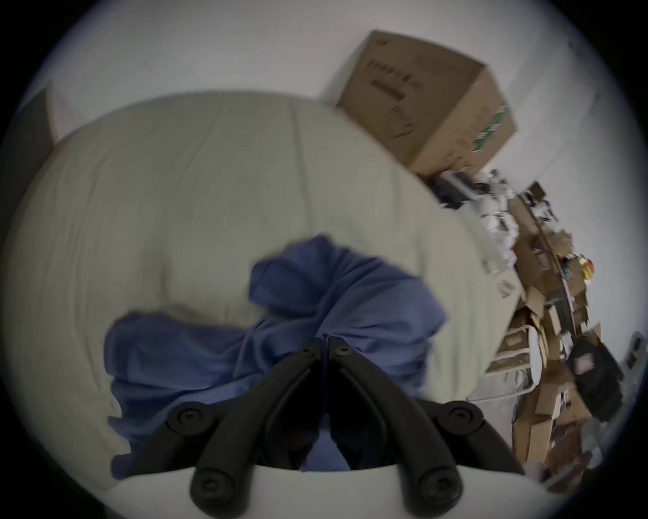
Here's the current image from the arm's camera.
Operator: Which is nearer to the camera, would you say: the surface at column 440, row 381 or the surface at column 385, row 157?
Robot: the surface at column 440, row 381
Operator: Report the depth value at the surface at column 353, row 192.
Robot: 35.1 cm
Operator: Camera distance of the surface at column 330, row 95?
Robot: 74.5 cm
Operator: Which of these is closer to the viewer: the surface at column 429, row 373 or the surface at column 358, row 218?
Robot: the surface at column 429, row 373
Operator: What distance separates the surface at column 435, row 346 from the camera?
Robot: 24.7 cm
